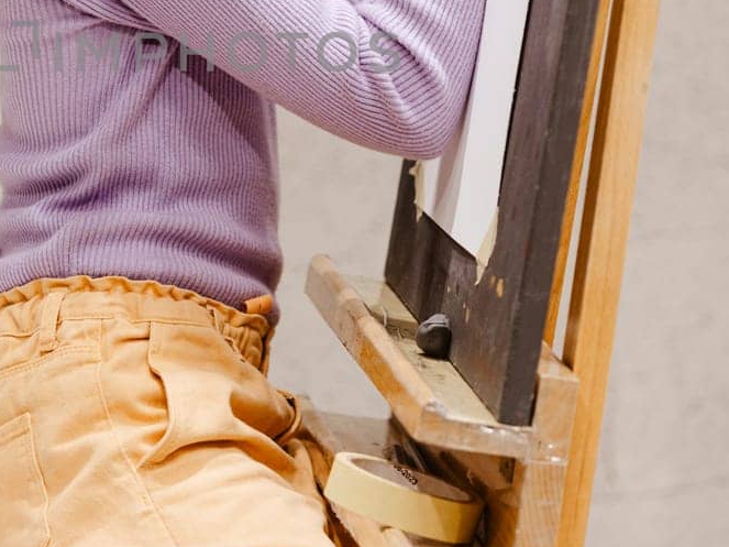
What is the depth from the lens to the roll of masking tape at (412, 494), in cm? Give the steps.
Edges: (328, 473), (478, 526)
Actual size across the line of sight ~ 9.4 cm
Apparent size = sqrt((478 - 328)**2 + (526 - 473)**2) = 159 px
Focal length ~ 5950 px
Distance = focal length * actual size / apparent size = 5950 * 9.4 / 159 = 351.8 cm
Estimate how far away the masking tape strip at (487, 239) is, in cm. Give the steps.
Edges: (498, 206), (476, 278)
Actual size across the line of sight ~ 4.5 cm
Apparent size = sqrt((498 - 476)**2 + (278 - 206)**2) = 75 px
Distance = focal length * actual size / apparent size = 5950 * 4.5 / 75 = 357.0 cm
